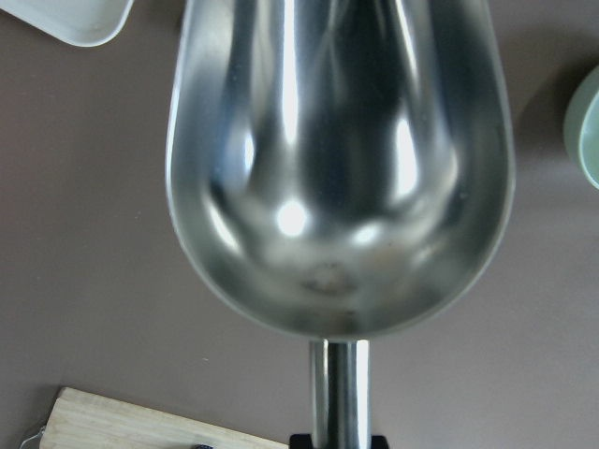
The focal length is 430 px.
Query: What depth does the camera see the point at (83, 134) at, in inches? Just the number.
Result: 14.4
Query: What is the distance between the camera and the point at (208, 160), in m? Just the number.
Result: 0.148
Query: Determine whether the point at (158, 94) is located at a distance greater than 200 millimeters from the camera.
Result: Yes.
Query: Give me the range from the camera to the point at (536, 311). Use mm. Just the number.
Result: 500
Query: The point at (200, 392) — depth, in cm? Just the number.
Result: 50.2
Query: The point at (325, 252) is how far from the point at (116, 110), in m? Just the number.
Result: 0.289
